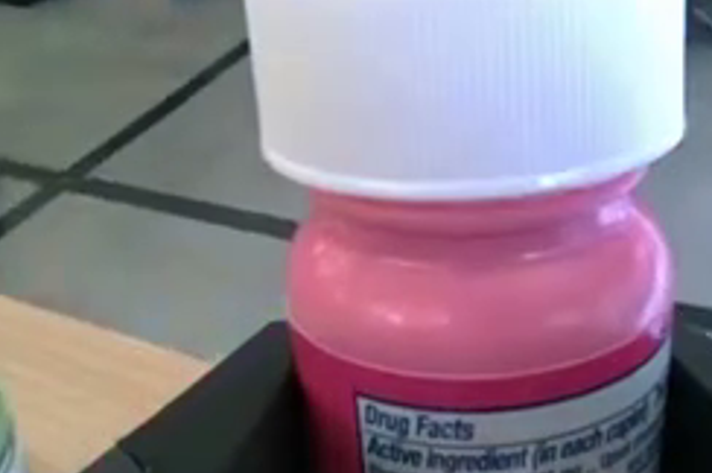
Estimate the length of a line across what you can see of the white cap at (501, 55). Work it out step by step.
Real span ≈ 3.5 cm
Endpoints: (255, 72), (683, 43)
Span in the image = √((683 - 255)² + (72 - 43)²) = 429 px
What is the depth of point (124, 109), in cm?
268.1
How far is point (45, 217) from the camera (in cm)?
222.7
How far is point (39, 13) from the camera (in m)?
3.374
